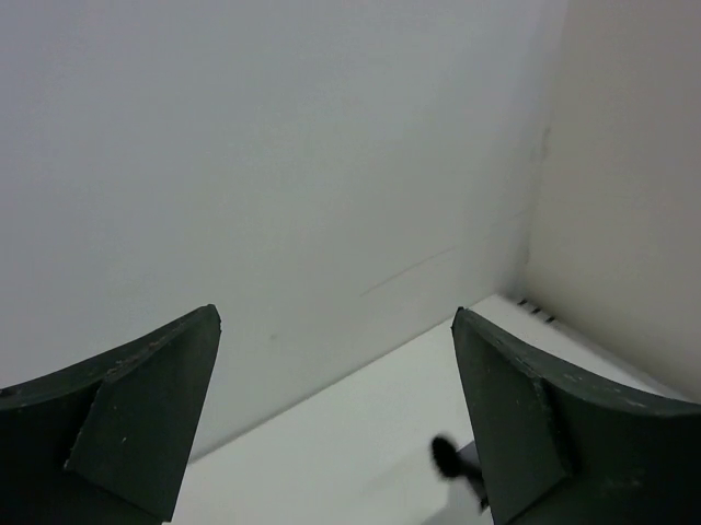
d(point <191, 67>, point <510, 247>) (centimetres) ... 58.7
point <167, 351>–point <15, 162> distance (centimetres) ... 30.8
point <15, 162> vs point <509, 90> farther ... point <509, 90>
